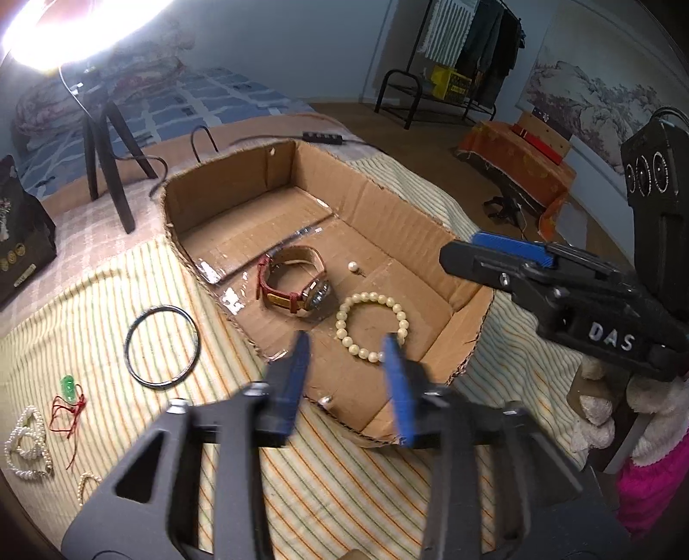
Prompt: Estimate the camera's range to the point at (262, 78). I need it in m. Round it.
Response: 1.26 metres

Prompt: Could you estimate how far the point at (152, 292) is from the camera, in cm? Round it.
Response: 19 centimetres

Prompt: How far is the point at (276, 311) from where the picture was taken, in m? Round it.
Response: 0.20 metres

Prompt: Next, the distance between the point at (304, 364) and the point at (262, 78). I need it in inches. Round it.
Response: 70 inches

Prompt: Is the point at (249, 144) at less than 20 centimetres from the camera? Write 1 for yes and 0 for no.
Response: 0

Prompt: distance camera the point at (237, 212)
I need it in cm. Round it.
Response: 26 centimetres

